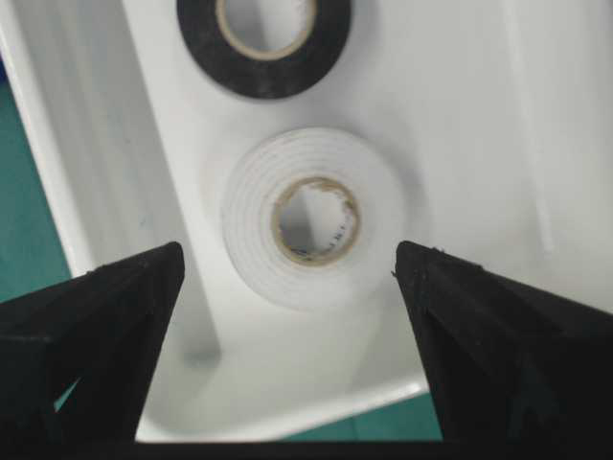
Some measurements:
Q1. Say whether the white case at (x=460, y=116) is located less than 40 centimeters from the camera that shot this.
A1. Yes

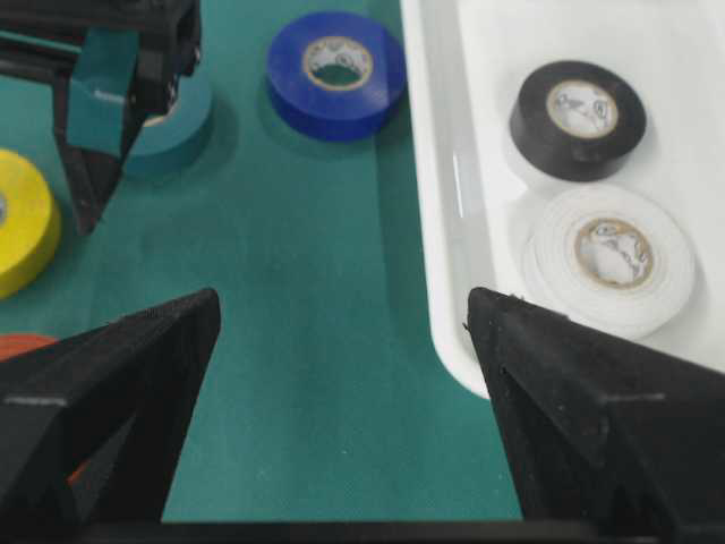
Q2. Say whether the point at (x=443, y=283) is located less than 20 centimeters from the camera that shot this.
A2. No

